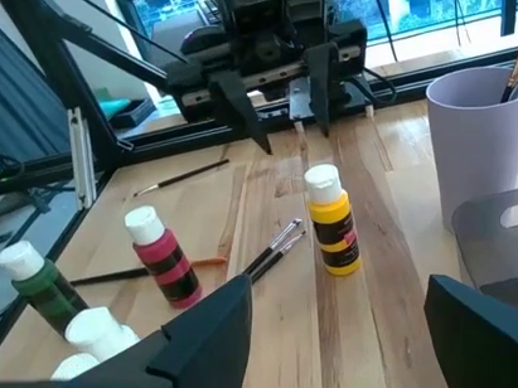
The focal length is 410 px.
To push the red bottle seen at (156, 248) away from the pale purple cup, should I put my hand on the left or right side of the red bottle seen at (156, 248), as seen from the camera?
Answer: right
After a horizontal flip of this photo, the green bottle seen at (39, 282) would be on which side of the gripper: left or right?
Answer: right
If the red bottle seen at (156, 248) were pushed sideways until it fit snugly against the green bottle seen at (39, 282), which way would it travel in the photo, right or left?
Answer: left
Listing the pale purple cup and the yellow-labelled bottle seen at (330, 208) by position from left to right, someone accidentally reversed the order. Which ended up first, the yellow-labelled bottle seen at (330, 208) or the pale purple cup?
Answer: the pale purple cup
